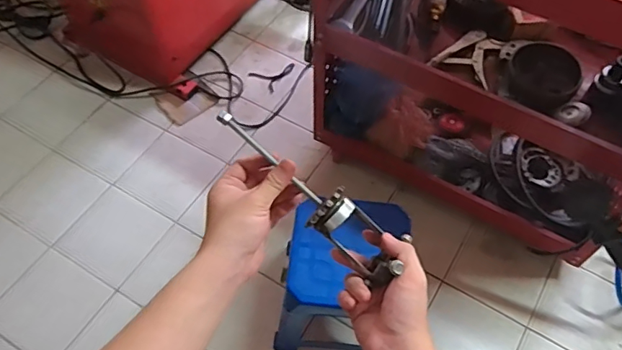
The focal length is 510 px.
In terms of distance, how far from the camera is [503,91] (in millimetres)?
941

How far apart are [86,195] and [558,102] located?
108.0 centimetres

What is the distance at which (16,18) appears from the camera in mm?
1649

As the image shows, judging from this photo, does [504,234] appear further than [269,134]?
No

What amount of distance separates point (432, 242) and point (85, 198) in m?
0.863

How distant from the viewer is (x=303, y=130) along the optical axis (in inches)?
54.38

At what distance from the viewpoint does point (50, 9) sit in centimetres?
163.7

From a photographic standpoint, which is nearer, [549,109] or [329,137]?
[549,109]

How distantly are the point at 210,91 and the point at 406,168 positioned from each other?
0.614 metres

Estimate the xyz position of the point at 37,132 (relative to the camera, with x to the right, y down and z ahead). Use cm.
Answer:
(-75.0, -11.4, 142.1)

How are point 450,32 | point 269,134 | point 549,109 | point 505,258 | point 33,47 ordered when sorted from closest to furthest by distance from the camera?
1. point 549,109
2. point 450,32
3. point 505,258
4. point 269,134
5. point 33,47

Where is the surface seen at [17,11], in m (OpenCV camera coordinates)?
(-0.939, -0.523, 1.681)

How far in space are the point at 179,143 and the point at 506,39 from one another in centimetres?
84.0

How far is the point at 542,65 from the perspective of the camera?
1.035 metres

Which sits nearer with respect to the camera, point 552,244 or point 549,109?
point 549,109

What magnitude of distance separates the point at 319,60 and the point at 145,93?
2.079 feet

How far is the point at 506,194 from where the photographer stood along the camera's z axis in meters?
1.158

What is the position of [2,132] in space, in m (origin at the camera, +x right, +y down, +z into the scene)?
(-0.848, -0.114, 1.424)

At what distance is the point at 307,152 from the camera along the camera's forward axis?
1350 mm

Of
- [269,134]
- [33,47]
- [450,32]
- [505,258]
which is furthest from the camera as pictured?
[33,47]

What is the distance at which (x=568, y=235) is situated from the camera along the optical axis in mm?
1085

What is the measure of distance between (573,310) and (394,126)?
0.570m

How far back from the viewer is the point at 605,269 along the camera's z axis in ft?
3.677
